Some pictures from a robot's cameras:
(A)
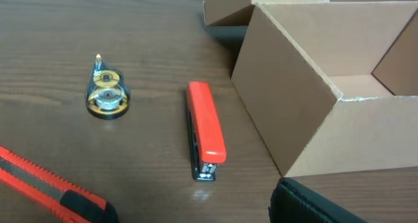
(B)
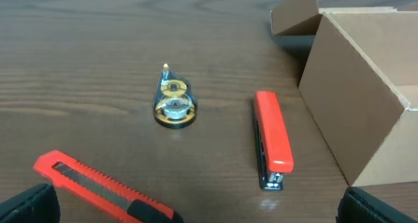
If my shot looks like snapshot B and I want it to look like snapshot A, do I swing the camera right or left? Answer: right
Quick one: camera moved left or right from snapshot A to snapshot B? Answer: left
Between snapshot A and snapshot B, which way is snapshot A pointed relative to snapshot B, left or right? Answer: right
